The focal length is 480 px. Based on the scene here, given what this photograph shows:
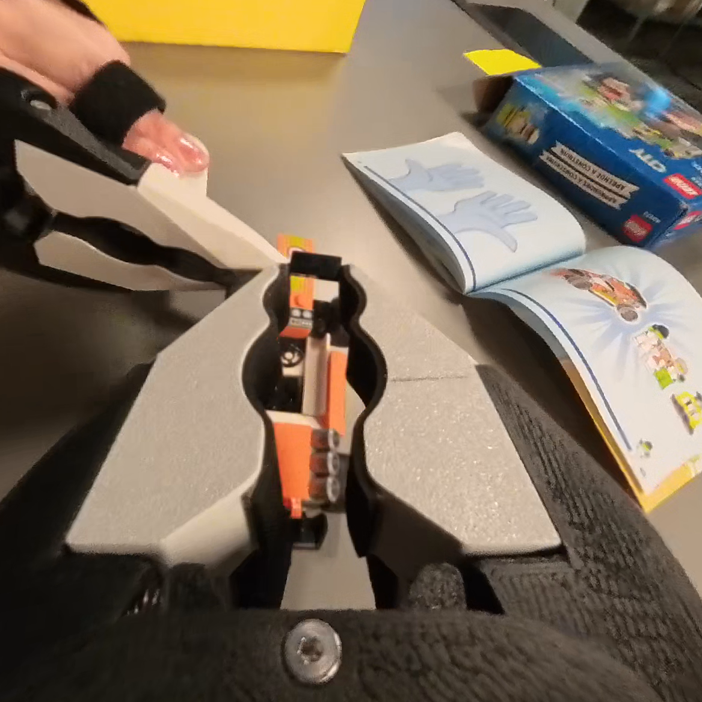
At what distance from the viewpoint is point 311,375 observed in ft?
0.501

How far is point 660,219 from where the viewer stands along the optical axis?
31.7 cm

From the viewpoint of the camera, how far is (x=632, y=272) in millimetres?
266

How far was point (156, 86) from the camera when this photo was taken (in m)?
0.318

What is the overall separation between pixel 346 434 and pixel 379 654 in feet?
0.488

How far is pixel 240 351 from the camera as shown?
98 mm

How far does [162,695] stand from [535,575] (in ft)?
0.146

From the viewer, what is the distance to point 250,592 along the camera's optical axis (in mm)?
163

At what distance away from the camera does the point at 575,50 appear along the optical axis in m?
0.570

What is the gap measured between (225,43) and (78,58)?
25.1cm

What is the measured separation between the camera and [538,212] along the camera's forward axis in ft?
0.998

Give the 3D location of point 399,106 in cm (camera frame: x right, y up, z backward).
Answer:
(3.7, 20.2, -38.7)

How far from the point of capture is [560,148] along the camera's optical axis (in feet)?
1.140

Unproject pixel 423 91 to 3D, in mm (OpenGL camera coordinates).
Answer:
(60, 228, -412)

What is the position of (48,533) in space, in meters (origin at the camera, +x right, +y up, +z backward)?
(-0.041, -0.024, -0.065)
